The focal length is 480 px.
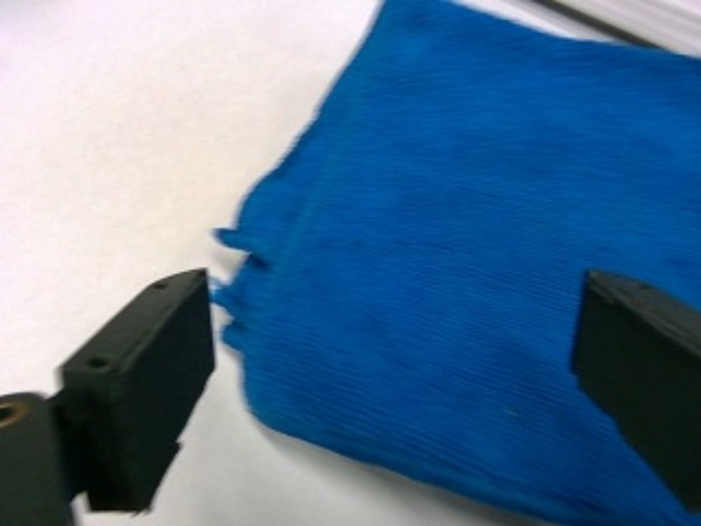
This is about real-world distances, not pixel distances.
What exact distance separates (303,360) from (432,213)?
0.060m

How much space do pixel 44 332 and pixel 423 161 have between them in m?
0.138

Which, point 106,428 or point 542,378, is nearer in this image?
point 106,428

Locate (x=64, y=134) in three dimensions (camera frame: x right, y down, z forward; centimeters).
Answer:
(-12.4, -5.6, 20.5)

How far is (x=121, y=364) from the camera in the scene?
0.207ft

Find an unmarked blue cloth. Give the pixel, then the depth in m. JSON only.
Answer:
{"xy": [544, 253], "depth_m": 0.140}

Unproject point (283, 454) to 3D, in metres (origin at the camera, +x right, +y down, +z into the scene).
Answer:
(-0.018, 0.052, 0.130)

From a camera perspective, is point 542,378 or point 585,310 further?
point 542,378

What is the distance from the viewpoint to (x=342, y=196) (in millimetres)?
153

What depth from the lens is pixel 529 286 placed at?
0.445ft

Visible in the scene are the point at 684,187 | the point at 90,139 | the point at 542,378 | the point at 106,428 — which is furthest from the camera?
the point at 90,139

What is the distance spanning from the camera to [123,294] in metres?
0.161

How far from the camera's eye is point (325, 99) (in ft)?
0.575

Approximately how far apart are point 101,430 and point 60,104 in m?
0.206

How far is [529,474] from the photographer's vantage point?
0.114 m

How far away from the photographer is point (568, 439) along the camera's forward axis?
0.385 ft

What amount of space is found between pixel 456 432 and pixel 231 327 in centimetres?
7.1

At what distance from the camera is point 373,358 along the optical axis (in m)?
0.128
